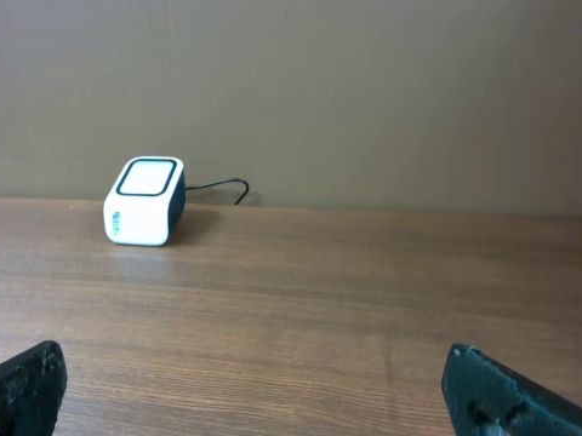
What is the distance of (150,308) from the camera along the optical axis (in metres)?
0.394

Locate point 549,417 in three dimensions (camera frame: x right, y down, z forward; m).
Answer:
(0.041, 0.032, 0.066)

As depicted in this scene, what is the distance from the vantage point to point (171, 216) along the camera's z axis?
20.12 inches

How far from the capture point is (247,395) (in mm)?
304

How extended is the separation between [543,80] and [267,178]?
0.392 meters

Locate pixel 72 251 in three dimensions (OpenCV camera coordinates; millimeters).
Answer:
(-286, 44, 489)

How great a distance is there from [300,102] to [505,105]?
0.276 metres

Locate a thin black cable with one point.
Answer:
(238,181)

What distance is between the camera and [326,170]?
2.002 ft

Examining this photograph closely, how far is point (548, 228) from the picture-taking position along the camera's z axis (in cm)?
58.0

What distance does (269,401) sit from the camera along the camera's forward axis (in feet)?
0.987

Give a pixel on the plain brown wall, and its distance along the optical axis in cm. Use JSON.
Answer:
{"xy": [355, 85], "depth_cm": 55.3}

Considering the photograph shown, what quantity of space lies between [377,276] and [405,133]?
0.762ft

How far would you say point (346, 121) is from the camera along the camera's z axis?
577mm

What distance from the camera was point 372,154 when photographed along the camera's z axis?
1.953ft

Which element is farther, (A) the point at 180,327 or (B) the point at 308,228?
(B) the point at 308,228

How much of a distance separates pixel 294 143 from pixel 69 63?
14.14 inches

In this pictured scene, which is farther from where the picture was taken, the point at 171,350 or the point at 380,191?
the point at 380,191

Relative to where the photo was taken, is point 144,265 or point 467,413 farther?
point 144,265
